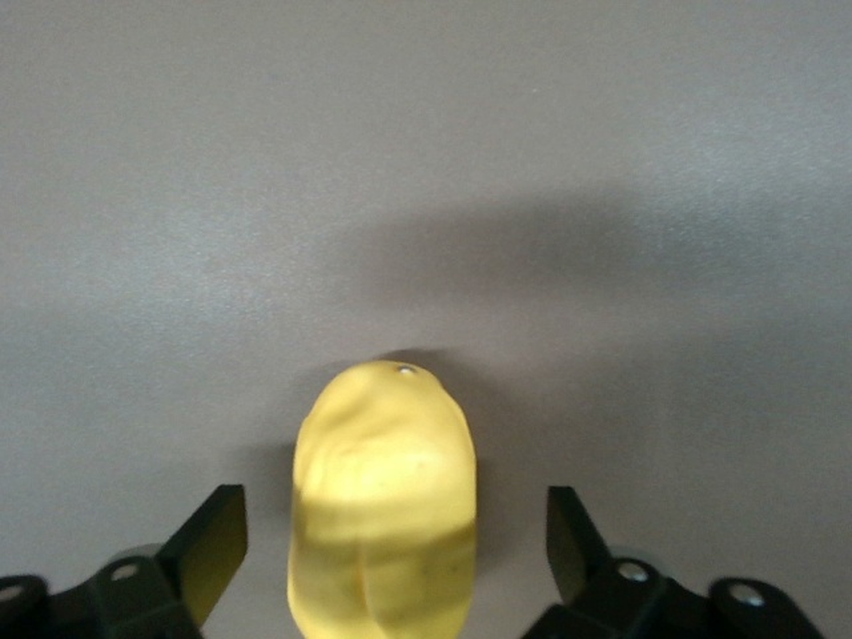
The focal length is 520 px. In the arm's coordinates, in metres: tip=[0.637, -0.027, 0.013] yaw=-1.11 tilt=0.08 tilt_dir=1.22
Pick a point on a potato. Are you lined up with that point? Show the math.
Potato: pixel (384, 494)
Where the gripper would land: (397, 520)
Gap right in the image: about 0.001 m
Gap up in the image: about 0.021 m
Image right, in the arm's axes = (cos(yaw), sin(yaw)) = (cos(-1.11), sin(-1.11)) = (0.445, -0.896)
Image up, in the arm's axes = (-sin(yaw), cos(yaw)) = (0.896, 0.445)
Move = gap right * image right + gap up * image up = 0.001 * (0.445, -0.896) + 0.021 * (0.896, 0.445) = (0.019, 0.008) m
New position = tip + move = (0.637, -0.027) + (0.019, 0.008) = (0.656, -0.019) m
Length of the move = sqrt(0.019^2 + 0.008^2) = 0.021 m
Lined up (within 0.02 m)? 0.021 >= 0.02, so no
